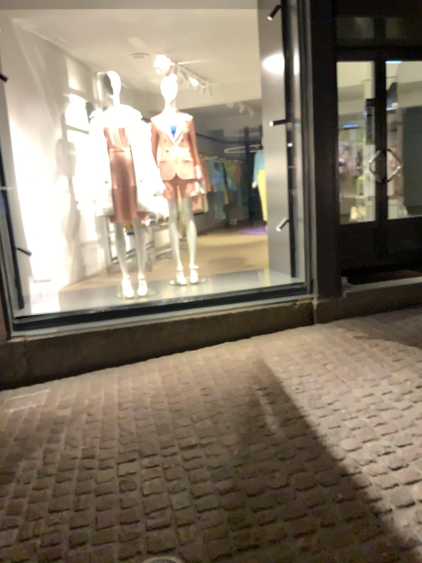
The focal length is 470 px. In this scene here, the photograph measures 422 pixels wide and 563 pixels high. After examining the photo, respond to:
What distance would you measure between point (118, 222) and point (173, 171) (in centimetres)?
78

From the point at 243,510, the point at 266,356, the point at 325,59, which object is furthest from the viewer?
the point at 325,59

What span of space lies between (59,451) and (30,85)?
3467 mm

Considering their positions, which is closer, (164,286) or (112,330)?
(112,330)

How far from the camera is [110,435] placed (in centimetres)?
270

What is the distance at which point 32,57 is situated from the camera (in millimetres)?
4539

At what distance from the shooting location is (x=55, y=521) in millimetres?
2047

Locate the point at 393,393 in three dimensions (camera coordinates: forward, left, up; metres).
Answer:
(2.73, -1.06, -0.68)

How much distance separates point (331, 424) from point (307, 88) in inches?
107

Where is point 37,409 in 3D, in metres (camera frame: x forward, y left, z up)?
(3.17, 1.16, -0.90)

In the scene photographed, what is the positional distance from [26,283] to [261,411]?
224 cm

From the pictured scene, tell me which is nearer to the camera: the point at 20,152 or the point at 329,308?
the point at 329,308

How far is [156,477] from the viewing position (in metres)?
2.26

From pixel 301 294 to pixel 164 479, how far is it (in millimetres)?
2283

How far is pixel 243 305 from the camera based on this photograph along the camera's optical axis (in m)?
3.97

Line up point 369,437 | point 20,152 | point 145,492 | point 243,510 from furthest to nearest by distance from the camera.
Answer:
point 20,152 → point 369,437 → point 145,492 → point 243,510

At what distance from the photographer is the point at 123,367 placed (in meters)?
3.70

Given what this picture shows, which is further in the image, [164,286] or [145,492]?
[164,286]

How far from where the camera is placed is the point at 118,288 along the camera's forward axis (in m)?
4.11

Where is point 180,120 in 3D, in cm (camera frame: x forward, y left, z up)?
(446, 28, 146)

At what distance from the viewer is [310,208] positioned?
13.1 ft

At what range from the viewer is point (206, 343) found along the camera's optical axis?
12.8 feet

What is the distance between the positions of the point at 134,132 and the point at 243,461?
289cm
